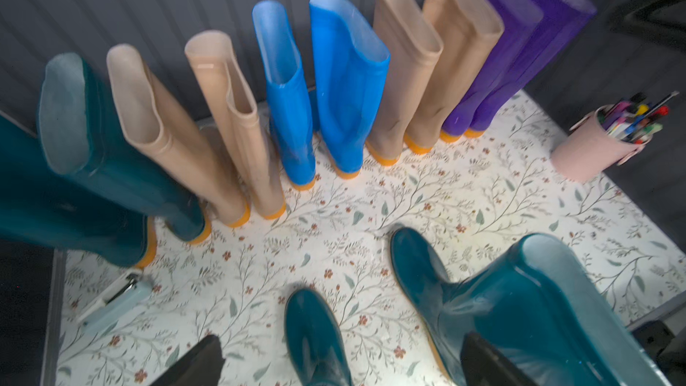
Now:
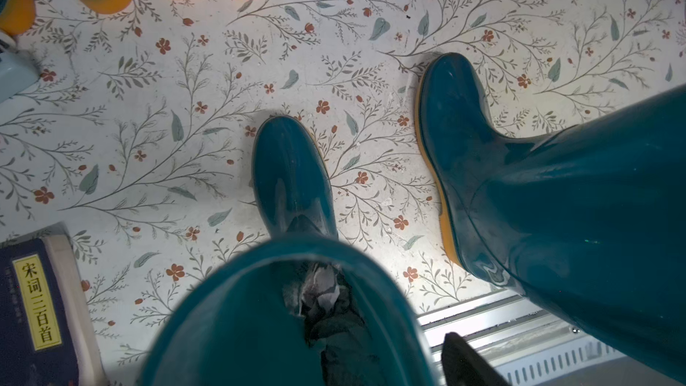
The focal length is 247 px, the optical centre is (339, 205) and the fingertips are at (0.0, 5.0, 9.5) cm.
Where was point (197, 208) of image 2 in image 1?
[245, 367]
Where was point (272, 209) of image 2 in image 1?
[300, 361]
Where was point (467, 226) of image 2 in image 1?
[444, 349]
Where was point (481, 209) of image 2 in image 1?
[445, 335]
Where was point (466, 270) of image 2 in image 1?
out of view
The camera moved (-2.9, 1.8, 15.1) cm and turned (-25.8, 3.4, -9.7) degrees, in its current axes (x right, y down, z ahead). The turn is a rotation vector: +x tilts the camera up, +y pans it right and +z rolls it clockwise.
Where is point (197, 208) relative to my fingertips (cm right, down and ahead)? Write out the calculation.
In image 1: (245, 367)
Lens distortion: small
Without the rotation = (245, 367) rotated by (25.8, -3.4, 9.7) degrees = (229, 224)
Shift in x = 229 − 197 = 32 px
Pixels from centre = 229 − 339 = -110 px
Depth = (focal length × move right − pixels from centre × move ahead) ÷ shift = (247 × (-2.9) − (-110) × 15.1) ÷ 32 = (-716.3 − (-1661)) ÷ 32 = 944.7 ÷ 32 = 29.5 cm
Right of the camera = (x − centre x) × depth ÷ focal length = (197 − 339) × 29.5 ÷ 247 = -17.0 cm
Down from the camera = (y − centre y) × depth ÷ focal length = (208 − 205) × 29.5 ÷ 247 = 0.4 cm
Offset = (right, down, depth) − fingertips = (-17.0, 0.4, 29.5) − (0.0, 5.0, 9.5) = (-17.0, -4.6, 20.0) cm
Would closing now pinch that exact spot? no
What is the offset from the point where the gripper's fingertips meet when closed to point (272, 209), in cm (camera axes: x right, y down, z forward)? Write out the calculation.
In image 1: (300, 361)
Lens distortion: small, but non-square pixels can throw off triangulation
Depth by eye ≈ 25.5 cm
Right of the camera = (x − centre x) × depth ÷ focal length = (272 − 339) × 25.5 ÷ 247 = -6.9 cm
Down from the camera = (y − centre y) × depth ÷ focal length = (209 − 205) × 25.5 ÷ 247 = 0.4 cm
Offset = (right, down, depth) − fingertips = (-6.9, 0.4, 25.5) − (0.0, 5.0, 9.5) = (-6.9, -4.6, 16.0) cm
Would closing now pinch that exact spot? no
